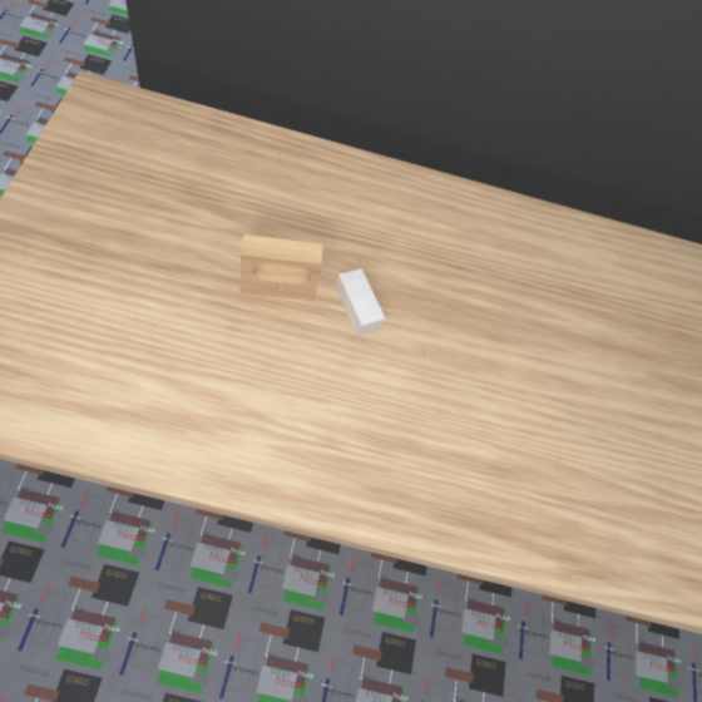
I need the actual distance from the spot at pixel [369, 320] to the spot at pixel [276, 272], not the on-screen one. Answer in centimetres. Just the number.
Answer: 13.9
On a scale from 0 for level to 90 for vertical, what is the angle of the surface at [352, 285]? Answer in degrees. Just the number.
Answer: 1
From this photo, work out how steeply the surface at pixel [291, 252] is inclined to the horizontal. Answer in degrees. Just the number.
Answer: 0
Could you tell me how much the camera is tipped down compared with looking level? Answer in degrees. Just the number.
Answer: 62
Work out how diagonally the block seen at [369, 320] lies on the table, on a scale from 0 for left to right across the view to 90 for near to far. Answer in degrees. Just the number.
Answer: 67
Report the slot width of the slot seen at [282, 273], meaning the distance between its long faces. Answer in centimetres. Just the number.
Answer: 3.9
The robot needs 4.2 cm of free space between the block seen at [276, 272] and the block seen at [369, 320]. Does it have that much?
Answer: nope
